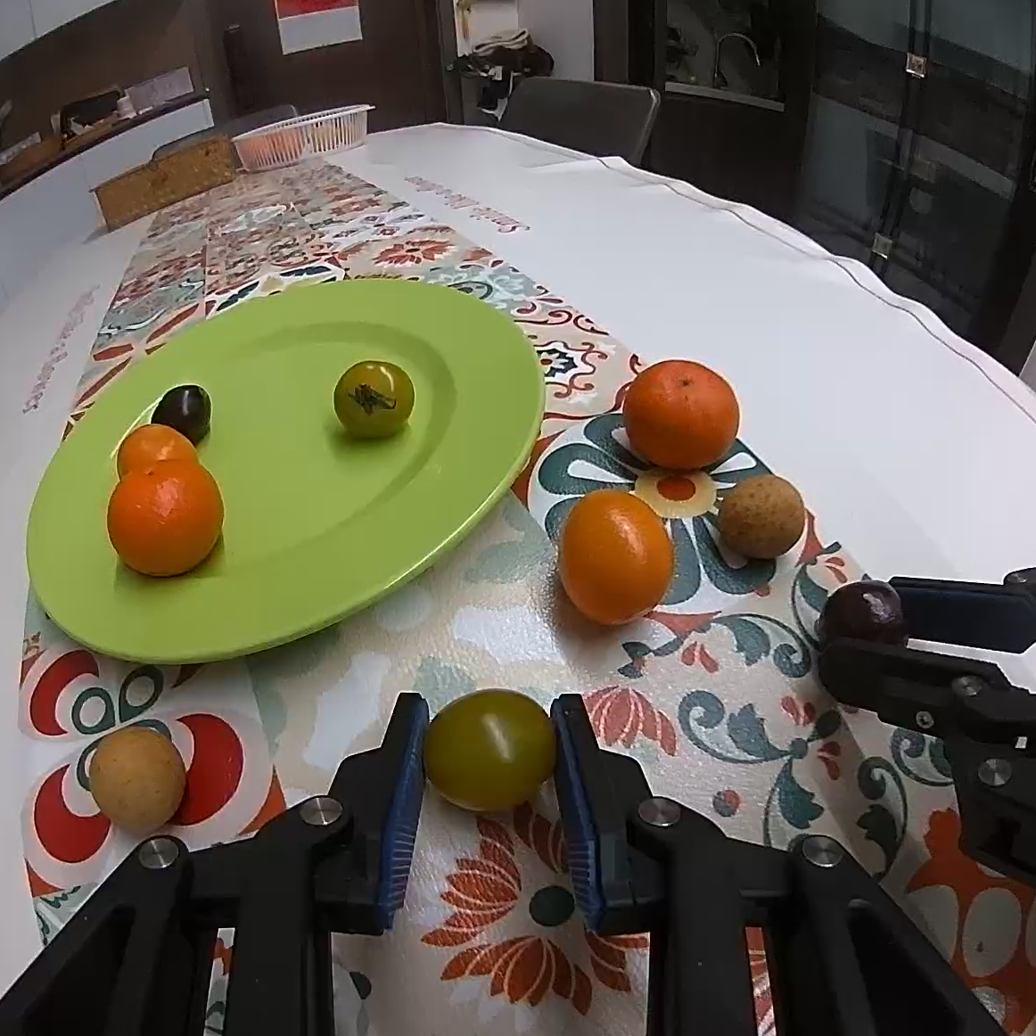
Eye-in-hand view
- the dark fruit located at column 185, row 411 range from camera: 19.4 centimeters
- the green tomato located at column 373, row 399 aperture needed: 2.9 centimeters
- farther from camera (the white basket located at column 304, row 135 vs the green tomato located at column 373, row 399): The white basket
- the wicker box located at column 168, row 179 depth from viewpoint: 64.3 centimeters
